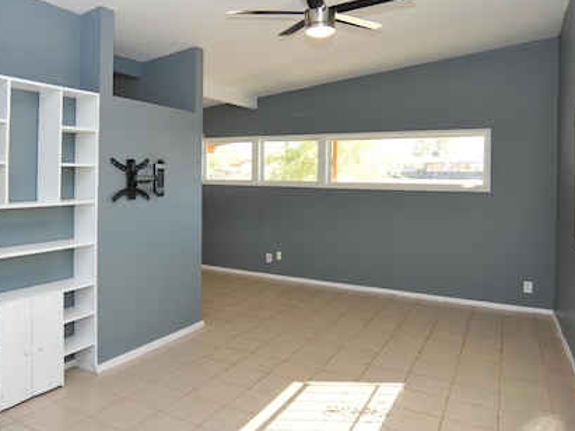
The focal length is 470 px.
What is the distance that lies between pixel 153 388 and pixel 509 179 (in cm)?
439

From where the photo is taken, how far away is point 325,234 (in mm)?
6426

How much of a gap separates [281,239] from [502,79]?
3312 mm

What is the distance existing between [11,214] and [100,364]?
1.28 metres

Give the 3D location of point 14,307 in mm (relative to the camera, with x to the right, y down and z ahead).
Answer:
(-1678, 566, 2686)

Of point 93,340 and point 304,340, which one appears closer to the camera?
point 93,340

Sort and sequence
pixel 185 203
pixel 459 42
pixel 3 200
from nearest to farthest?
pixel 3 200 < pixel 185 203 < pixel 459 42

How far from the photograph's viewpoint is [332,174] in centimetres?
640

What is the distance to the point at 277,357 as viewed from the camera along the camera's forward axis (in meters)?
3.85

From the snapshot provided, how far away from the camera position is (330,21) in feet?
9.29

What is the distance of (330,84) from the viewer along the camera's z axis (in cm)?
633

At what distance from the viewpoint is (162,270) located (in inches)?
156

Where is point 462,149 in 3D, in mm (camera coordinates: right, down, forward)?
(1996, -778, 5717)

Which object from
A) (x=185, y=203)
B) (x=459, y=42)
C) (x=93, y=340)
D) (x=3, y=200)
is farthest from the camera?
(x=459, y=42)

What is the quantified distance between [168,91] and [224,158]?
2.86 meters

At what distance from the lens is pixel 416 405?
3.16 m

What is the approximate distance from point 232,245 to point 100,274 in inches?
151

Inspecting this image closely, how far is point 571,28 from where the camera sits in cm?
420

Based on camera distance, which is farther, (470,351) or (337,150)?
(337,150)

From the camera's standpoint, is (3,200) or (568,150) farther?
(568,150)

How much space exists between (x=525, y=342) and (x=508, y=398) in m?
1.35

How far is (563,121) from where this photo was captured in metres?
4.80

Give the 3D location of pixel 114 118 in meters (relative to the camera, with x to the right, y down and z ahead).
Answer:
(-1.32, -0.74, 3.38)
